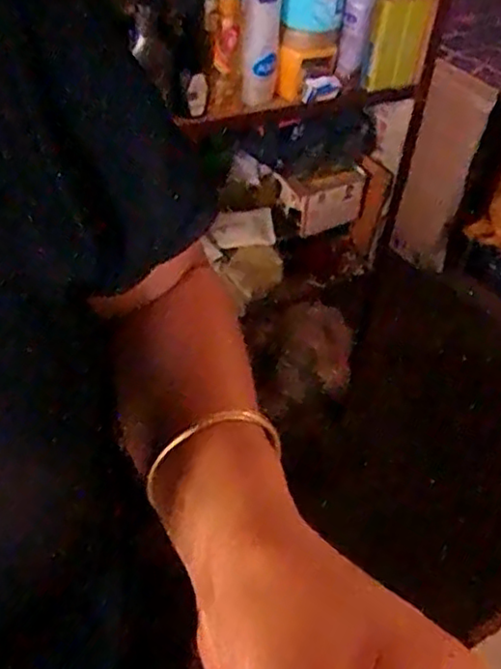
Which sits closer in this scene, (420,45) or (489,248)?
(420,45)

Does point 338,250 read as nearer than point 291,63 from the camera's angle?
No

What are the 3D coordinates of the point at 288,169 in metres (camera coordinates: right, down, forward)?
(0.072, -0.315, 1.234)

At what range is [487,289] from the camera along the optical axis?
2.19 m

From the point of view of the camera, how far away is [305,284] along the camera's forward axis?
1.45 meters

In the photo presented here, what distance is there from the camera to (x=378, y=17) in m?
1.00

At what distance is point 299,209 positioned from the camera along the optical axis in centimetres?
128.6

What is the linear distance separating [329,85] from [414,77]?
0.547 feet

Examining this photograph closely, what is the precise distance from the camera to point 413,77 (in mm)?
1063

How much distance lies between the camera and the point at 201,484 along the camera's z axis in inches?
9.52

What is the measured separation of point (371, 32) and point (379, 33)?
0.01 metres

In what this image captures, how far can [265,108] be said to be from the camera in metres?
1.02

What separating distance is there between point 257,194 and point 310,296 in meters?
0.26

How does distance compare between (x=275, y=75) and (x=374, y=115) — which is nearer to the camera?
(x=275, y=75)

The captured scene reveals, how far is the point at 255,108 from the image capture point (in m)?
1.01

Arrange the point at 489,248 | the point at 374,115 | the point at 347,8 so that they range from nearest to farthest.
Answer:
the point at 347,8, the point at 374,115, the point at 489,248

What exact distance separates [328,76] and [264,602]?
37.56 inches

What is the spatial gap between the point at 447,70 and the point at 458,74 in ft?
0.11

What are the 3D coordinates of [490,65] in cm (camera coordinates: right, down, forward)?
(71.5, -80.0, 188.2)

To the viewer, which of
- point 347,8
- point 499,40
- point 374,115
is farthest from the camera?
point 499,40

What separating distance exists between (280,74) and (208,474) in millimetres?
875

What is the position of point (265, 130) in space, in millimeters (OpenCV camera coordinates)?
(25, -332, 1051)

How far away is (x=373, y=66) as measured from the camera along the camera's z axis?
1.04 meters
